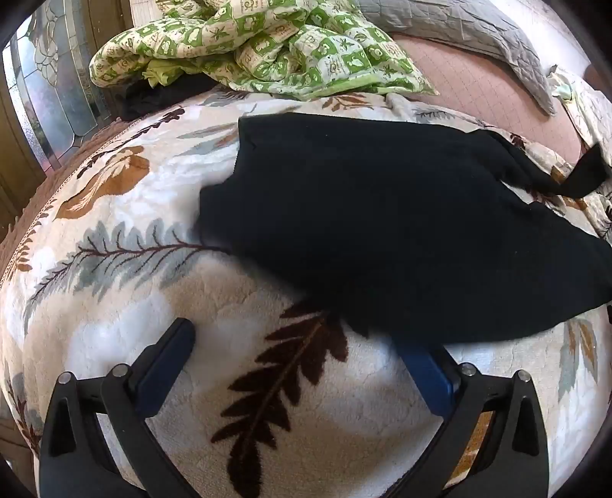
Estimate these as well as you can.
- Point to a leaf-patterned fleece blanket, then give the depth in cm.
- (134, 230), 14.6 centimetres
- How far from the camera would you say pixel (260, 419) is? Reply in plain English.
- The depth is 7.8 centimetres.
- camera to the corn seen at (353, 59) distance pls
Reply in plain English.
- This photo doesn't show any corn.
